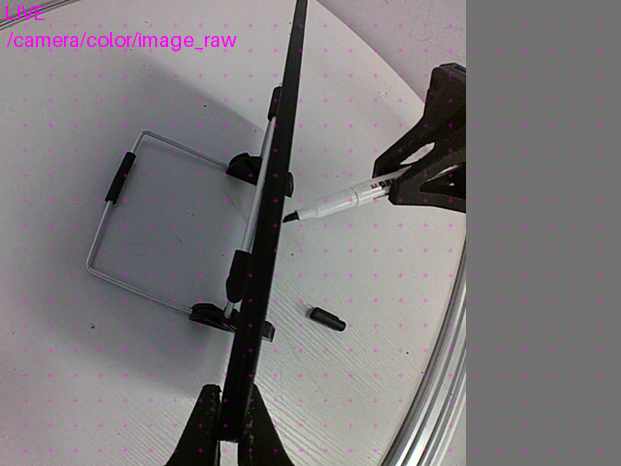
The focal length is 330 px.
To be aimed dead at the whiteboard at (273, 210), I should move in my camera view up.
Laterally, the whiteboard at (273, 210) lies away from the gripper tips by nine millimetres to the right.
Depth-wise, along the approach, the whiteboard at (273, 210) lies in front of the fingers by ten millimetres.
